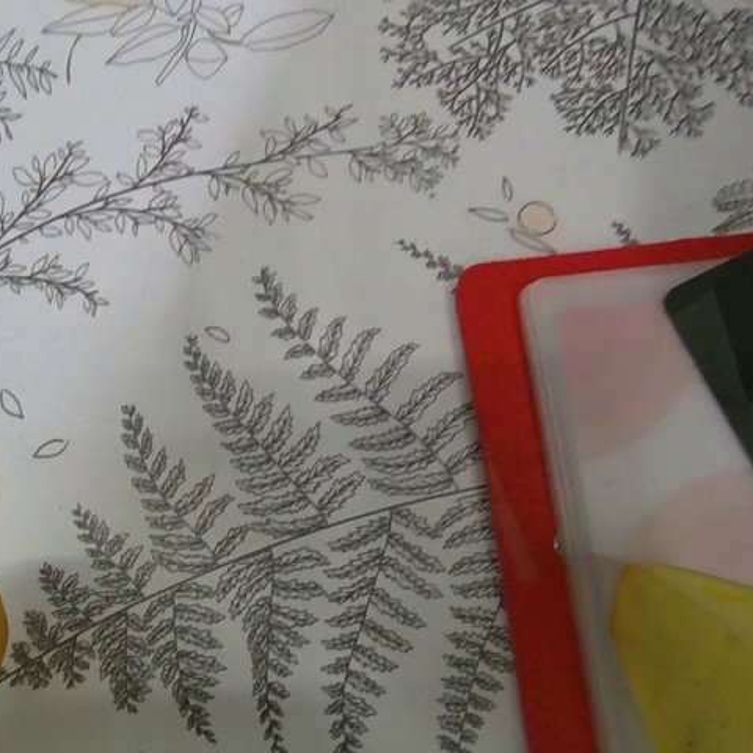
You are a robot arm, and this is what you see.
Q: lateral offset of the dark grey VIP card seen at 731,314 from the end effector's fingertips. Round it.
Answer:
I need to move sideways to line up with the dark grey VIP card seen at 731,314, and the move is 0.07 meters right.
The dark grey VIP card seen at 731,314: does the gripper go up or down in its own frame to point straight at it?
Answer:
For pointing at the dark grey VIP card seen at 731,314, the required vertical shift in gripper coordinates is up.
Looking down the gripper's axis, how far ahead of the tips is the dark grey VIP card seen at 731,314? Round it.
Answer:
The remaining forward travel before the fingers are even with the dark grey VIP card seen at 731,314 is 0.03 meters.
